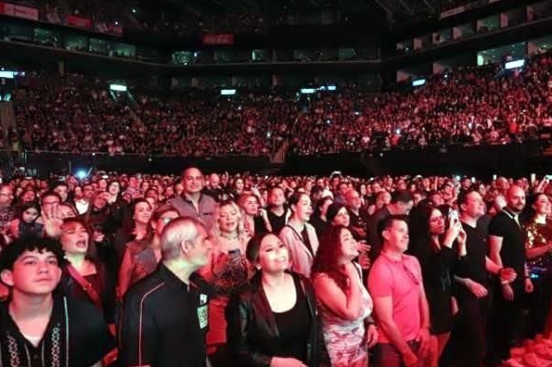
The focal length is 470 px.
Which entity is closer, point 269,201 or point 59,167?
point 269,201

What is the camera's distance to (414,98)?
28553 mm

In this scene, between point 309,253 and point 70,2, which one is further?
point 70,2

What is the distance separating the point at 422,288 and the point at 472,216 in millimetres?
1293

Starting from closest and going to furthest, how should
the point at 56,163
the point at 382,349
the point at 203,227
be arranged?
the point at 203,227, the point at 382,349, the point at 56,163

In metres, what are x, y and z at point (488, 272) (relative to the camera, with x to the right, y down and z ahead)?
(2.10, 0.88, 4.43)

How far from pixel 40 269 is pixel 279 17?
39.8m

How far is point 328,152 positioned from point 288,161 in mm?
3227

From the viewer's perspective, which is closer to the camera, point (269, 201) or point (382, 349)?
point (382, 349)

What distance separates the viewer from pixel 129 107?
3643 cm

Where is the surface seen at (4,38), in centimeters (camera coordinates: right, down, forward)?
(-1816, -980, 3321)

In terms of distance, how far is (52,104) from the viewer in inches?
1242

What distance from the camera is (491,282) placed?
4.76m

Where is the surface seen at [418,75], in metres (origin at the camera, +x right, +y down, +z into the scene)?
(11.18, -8.44, 35.35)

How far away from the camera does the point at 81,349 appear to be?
7.16ft

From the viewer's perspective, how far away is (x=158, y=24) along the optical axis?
4113 cm

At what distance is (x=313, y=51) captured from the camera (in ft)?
130

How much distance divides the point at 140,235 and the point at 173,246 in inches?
117

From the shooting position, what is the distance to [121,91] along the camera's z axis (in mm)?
38957

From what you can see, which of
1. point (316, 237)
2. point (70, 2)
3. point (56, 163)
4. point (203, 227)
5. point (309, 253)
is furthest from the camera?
point (70, 2)

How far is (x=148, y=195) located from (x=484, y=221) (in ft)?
17.1

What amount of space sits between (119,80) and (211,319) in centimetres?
4015

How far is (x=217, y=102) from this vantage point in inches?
1484
